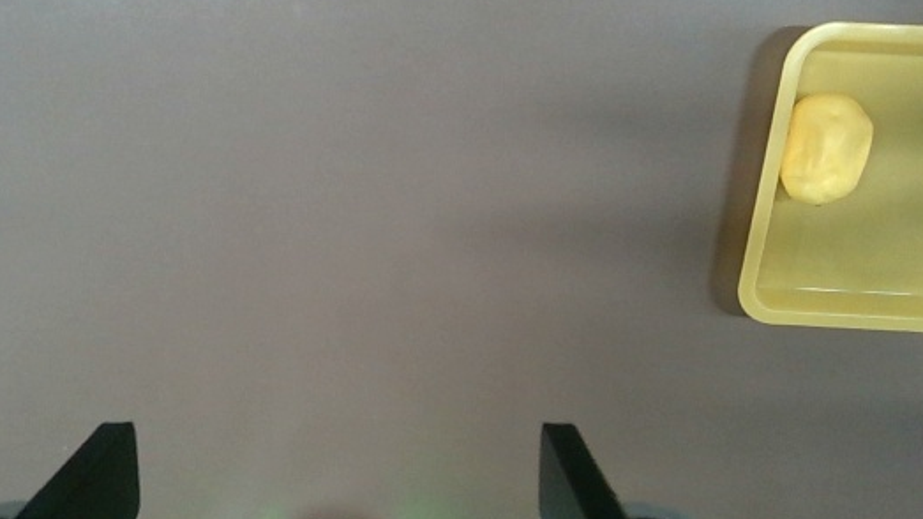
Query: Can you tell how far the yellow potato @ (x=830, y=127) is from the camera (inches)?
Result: 21.1
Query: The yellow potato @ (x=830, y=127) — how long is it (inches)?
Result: 3.5
